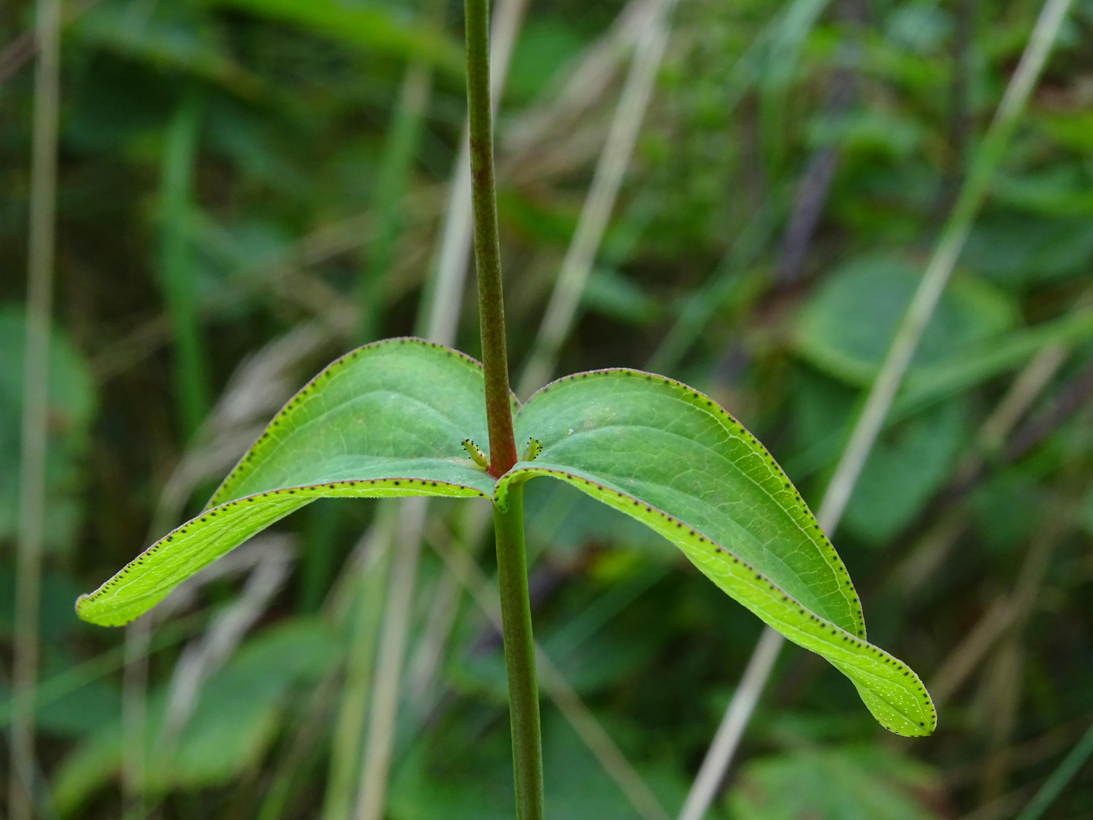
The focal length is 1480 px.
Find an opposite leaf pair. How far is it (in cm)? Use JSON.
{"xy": [575, 444], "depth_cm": 14.3}
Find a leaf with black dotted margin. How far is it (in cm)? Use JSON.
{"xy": [714, 514], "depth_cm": 13.7}
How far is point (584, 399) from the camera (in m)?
0.15
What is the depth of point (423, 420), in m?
0.15
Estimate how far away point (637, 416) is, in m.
0.14
